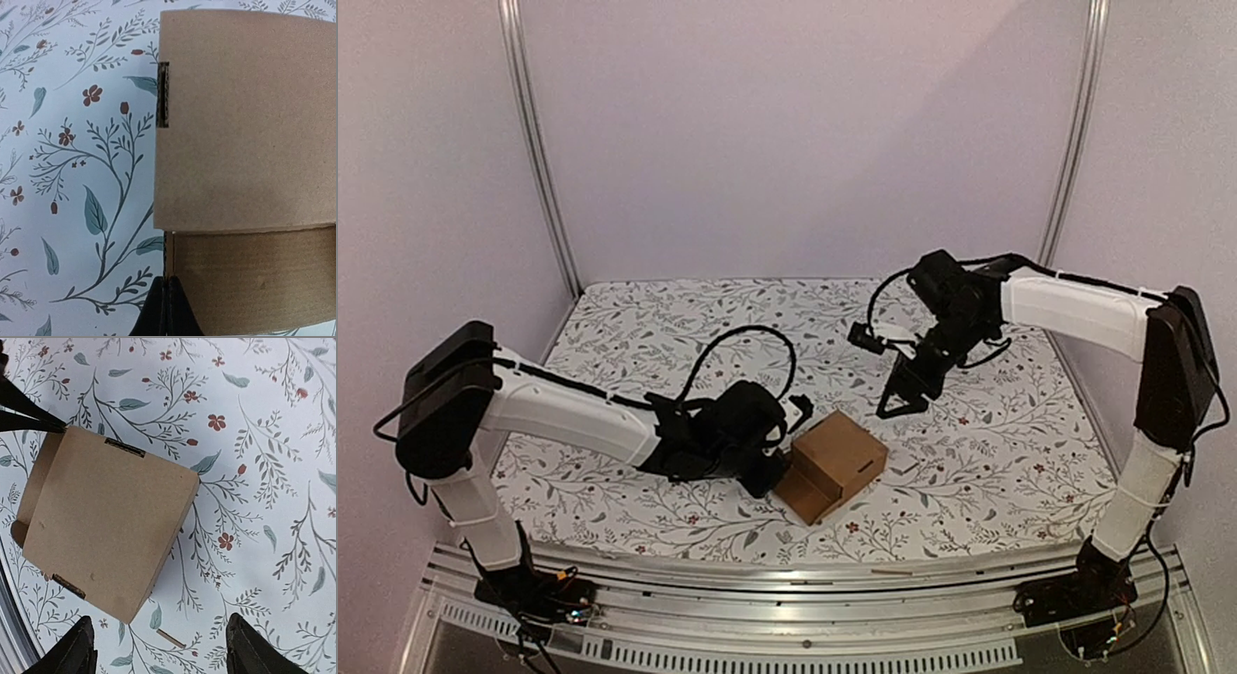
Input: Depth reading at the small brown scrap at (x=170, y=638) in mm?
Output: About 200 mm.
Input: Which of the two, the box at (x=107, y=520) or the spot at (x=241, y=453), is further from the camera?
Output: The spot at (x=241, y=453).
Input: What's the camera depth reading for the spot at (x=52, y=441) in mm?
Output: About 211 mm.
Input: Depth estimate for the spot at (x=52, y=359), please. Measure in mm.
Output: About 244 mm.
